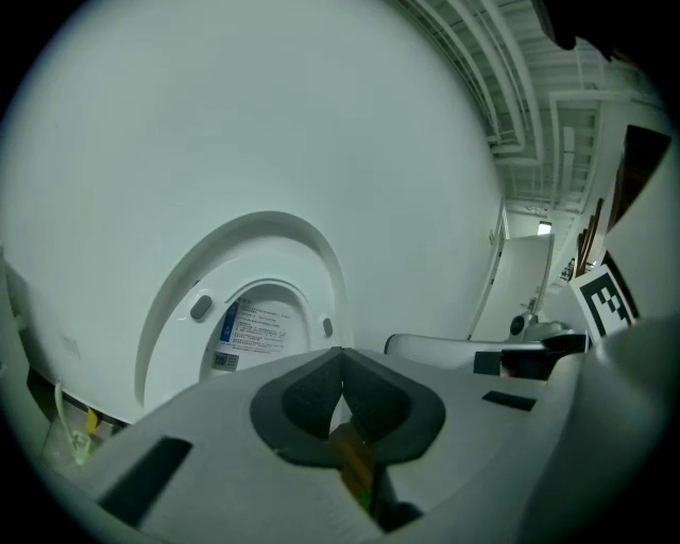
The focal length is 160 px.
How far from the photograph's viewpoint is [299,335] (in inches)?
13.12

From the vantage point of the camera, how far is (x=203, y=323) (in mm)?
188

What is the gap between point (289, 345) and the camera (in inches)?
12.75

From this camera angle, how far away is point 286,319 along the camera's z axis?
12.50 inches

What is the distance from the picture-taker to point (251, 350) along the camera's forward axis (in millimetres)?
279

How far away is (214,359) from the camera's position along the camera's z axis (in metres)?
0.234

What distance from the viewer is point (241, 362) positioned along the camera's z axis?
0.878 ft

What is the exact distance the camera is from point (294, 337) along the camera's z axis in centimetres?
32.9
